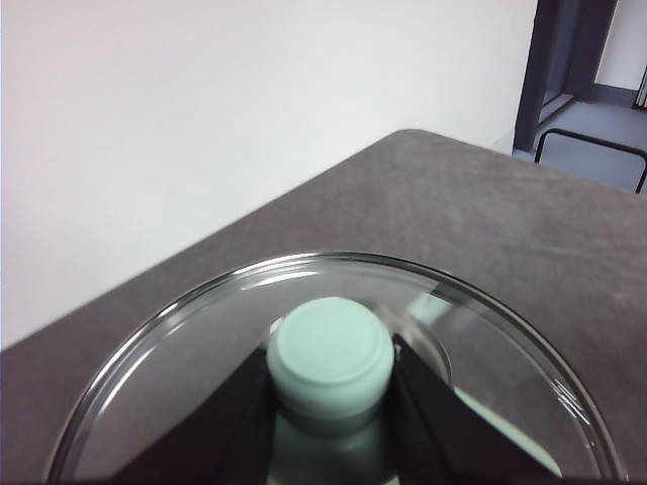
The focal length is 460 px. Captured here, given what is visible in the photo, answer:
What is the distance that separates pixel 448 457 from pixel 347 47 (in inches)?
31.98

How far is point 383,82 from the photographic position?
0.90 metres

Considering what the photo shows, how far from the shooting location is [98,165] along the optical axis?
563 millimetres

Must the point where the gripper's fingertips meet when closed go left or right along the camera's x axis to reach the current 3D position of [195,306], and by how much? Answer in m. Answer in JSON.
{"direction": "left", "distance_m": 0.053}

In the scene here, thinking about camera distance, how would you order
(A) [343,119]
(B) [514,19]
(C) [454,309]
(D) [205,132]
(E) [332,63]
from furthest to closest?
(B) [514,19] → (A) [343,119] → (E) [332,63] → (D) [205,132] → (C) [454,309]

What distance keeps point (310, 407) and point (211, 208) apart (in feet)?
2.15

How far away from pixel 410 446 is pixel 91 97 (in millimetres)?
567

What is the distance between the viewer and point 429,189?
0.81m

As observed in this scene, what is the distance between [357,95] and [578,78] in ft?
8.94

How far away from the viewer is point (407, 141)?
95.3 cm

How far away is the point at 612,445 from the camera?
0.13 m

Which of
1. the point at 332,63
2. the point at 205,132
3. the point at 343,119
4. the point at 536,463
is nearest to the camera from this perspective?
the point at 536,463

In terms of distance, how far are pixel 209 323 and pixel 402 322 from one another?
7.6 cm

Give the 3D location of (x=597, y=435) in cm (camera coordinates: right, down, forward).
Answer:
(7.6, 5.5, 13.1)

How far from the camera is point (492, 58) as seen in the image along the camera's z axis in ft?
3.92

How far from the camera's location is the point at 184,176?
65.8 centimetres

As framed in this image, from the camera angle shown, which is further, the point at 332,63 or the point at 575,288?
the point at 332,63

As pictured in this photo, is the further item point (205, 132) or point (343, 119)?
point (343, 119)

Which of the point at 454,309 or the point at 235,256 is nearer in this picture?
the point at 454,309

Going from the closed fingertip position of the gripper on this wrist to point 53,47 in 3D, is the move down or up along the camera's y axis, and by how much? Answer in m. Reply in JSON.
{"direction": "up", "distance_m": 0.234}

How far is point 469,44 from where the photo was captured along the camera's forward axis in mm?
1082

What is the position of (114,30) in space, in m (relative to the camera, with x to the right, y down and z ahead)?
(-0.243, -0.239, 0.518)

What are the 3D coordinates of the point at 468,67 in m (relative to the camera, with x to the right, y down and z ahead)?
(0.335, -0.429, 1.124)

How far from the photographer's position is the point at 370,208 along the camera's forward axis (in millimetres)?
769

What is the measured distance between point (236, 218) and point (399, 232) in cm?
27.1

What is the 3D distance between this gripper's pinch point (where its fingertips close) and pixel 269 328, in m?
0.05

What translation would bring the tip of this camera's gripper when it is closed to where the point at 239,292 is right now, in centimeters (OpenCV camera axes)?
(-3.8, -1.0, 6.1)
